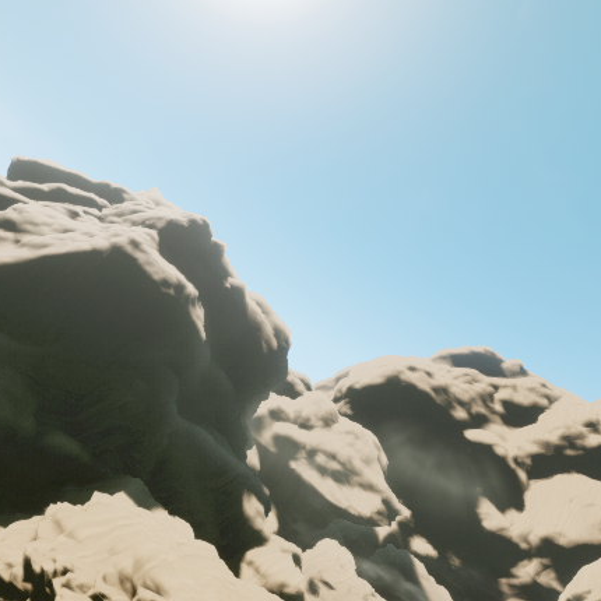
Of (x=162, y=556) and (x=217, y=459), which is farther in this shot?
(x=217, y=459)

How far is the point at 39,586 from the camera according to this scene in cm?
2104

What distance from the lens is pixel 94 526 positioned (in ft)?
82.6

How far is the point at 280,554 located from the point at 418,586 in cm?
4479

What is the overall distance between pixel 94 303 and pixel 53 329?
367cm

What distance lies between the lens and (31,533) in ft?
79.2

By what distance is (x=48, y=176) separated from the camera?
66688 mm

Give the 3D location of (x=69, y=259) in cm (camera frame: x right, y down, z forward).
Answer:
(-2033, -375, 4202)

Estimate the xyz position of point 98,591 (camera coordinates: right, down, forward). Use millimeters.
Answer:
(-8815, 12919, 21247)

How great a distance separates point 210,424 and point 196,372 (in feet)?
28.0

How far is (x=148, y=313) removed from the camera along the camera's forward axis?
144 feet

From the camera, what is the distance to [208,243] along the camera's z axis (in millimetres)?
65551

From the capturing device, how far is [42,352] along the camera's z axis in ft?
126

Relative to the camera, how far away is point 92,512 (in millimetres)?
26158

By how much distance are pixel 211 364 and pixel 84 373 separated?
1990cm

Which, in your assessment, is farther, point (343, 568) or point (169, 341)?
point (343, 568)

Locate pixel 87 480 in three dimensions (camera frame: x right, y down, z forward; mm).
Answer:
(-15384, 13124, 34926)

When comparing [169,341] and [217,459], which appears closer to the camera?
[169,341]

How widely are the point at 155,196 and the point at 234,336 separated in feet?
98.8

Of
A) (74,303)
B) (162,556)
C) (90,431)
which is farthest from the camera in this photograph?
(74,303)

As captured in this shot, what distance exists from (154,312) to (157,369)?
5.72 meters

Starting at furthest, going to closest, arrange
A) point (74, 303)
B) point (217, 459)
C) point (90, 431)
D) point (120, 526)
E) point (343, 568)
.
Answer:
point (343, 568), point (217, 459), point (74, 303), point (90, 431), point (120, 526)

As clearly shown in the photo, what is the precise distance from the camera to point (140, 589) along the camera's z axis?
21987 mm
